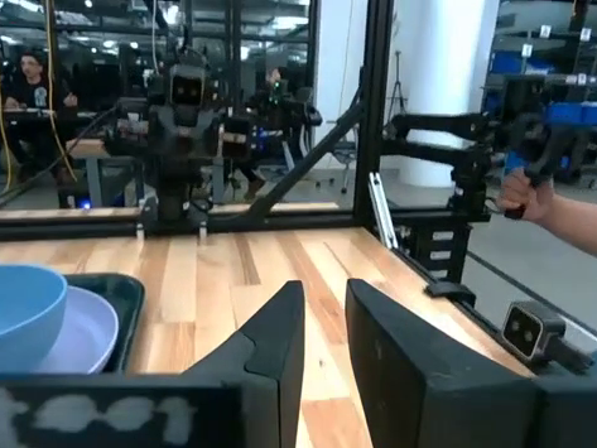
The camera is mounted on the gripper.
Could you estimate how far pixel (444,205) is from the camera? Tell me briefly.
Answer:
From the lens, pixel (444,205) is about 35.4 in away.
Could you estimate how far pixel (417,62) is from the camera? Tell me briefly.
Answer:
From the lens, pixel (417,62) is about 151.5 in away.
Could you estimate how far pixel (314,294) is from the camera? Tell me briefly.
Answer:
From the lens, pixel (314,294) is about 21.5 in away.
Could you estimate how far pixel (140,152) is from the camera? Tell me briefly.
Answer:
From the lens, pixel (140,152) is about 22.0 in away.
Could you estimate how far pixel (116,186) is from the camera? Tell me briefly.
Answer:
From the lens, pixel (116,186) is about 89.1 in away.
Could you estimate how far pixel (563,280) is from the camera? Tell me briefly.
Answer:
From the lens, pixel (563,280) is about 99.8 in away.
